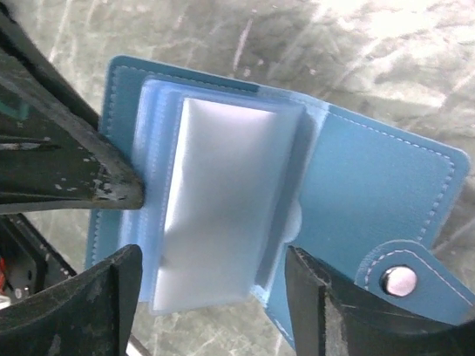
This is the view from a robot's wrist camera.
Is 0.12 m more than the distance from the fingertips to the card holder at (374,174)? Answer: Yes.
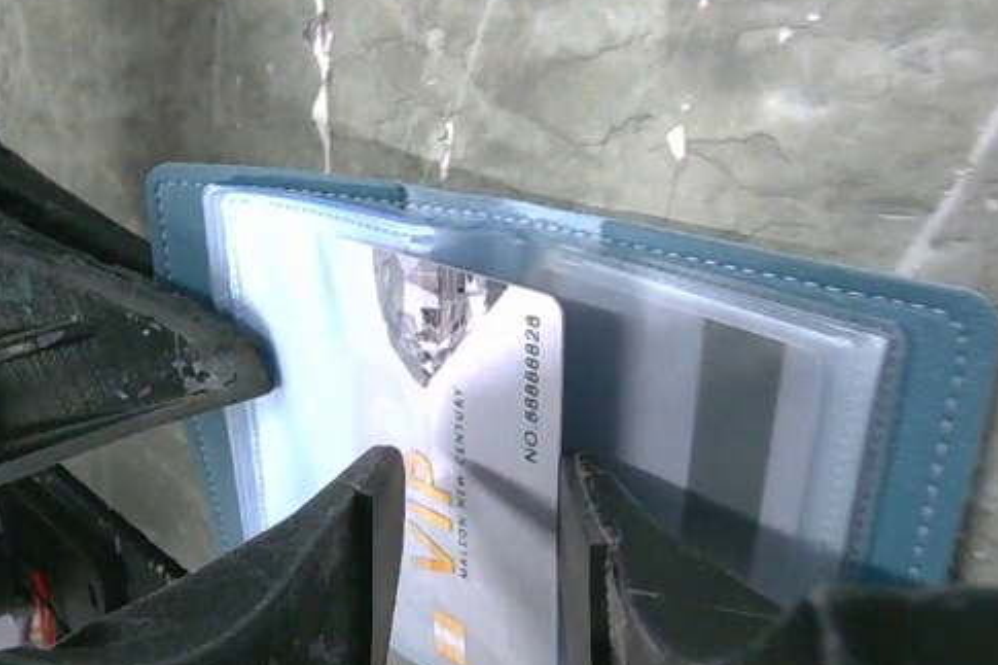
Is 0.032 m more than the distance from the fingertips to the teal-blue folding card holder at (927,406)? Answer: No.
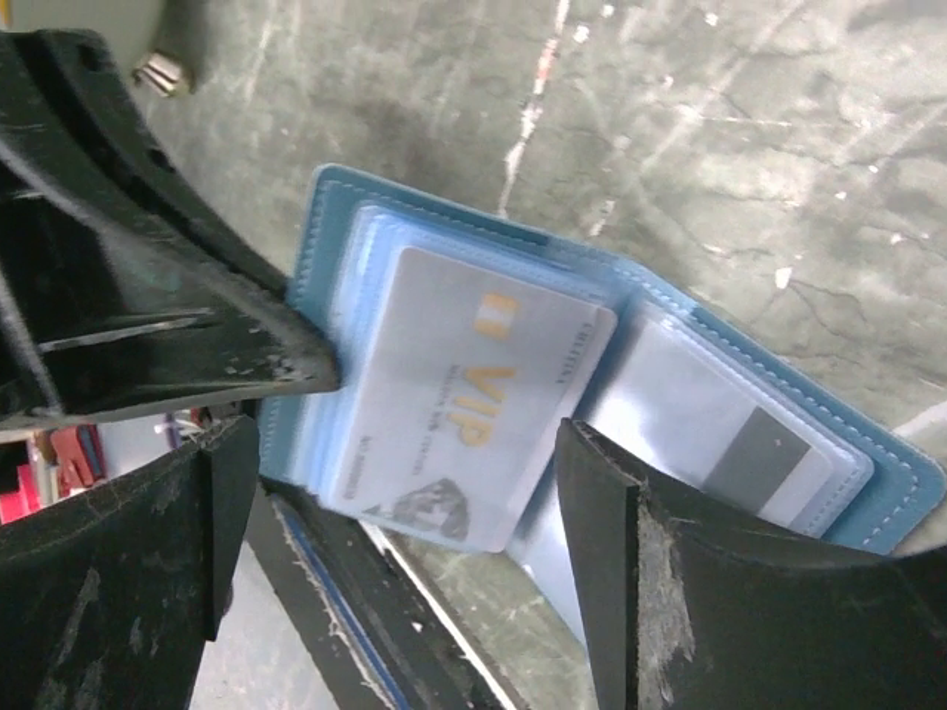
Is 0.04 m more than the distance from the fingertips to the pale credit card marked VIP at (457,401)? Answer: Yes.
